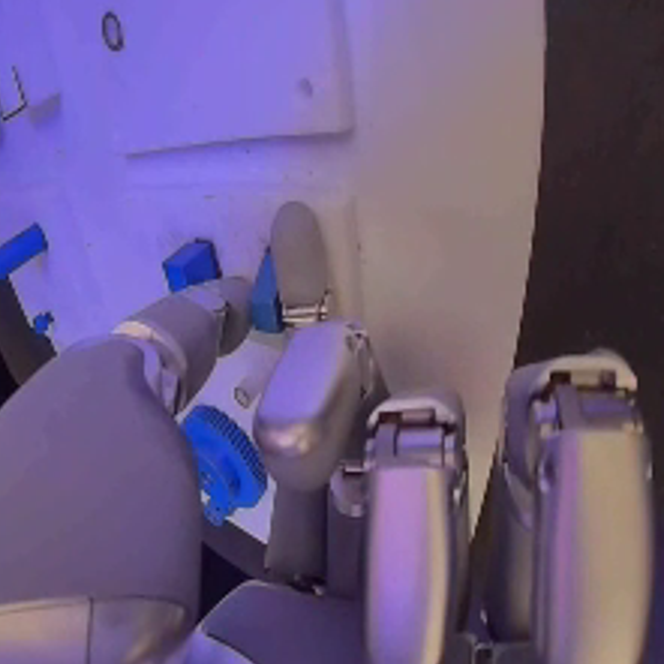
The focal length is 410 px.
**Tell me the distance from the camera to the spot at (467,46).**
0.091 m.

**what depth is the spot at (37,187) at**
0.210 m.

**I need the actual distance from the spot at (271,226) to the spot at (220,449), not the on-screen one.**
0.120 m.

